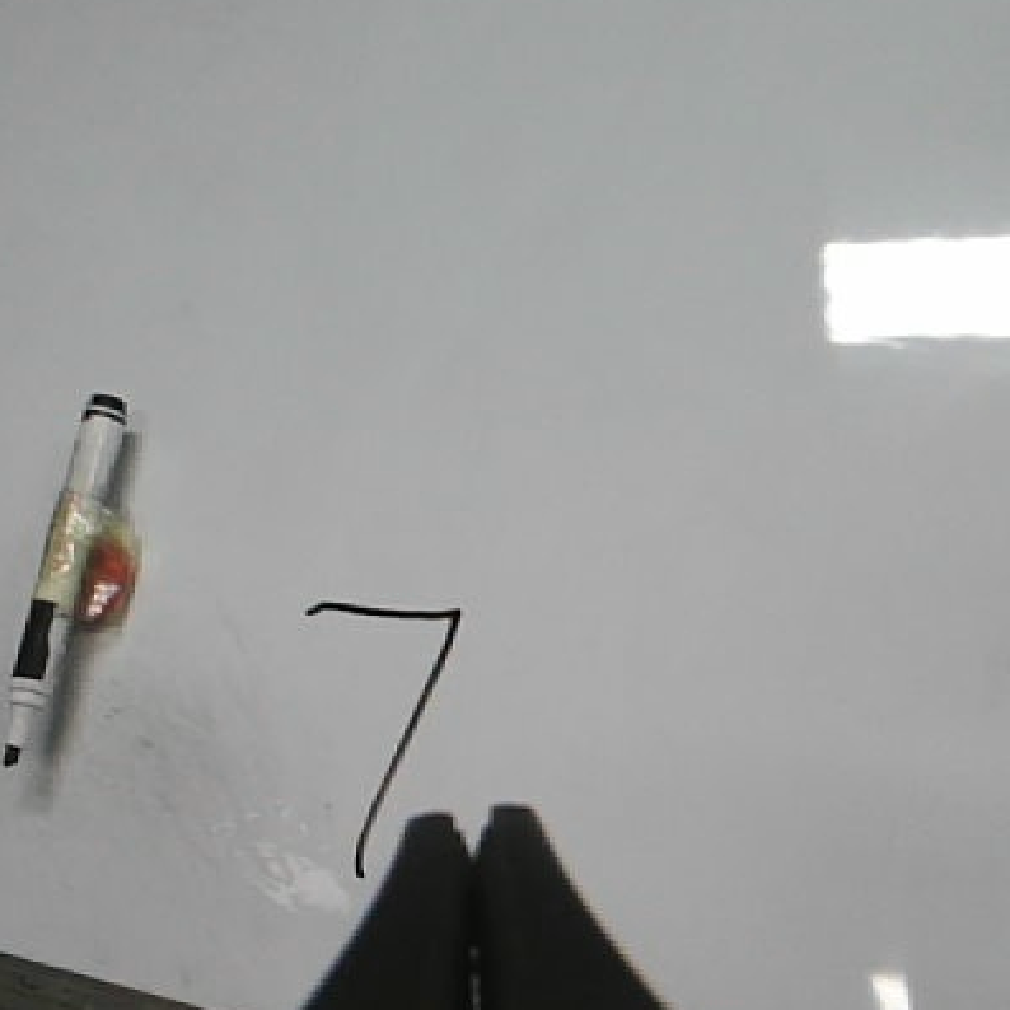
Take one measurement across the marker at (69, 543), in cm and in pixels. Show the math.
Real size ≈ 13.4 cm
Endpoints: (4, 764), (112, 398)
Size in pixels = √((112 − 4)² + (764 − 398)²) = 382 px
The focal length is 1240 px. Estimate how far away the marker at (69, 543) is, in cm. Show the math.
Depth = focal length × real size ÷ size in pixels = 1240 × 13.4 ÷ 382 = 43.5 cm
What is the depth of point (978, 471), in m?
0.344
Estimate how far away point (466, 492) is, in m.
0.408
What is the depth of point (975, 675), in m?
0.330
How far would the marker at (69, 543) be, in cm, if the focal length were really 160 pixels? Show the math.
Depth = focal length × real size ÷ size in pixels = 160 × 13.4 ÷ 382 = 5.6 cm
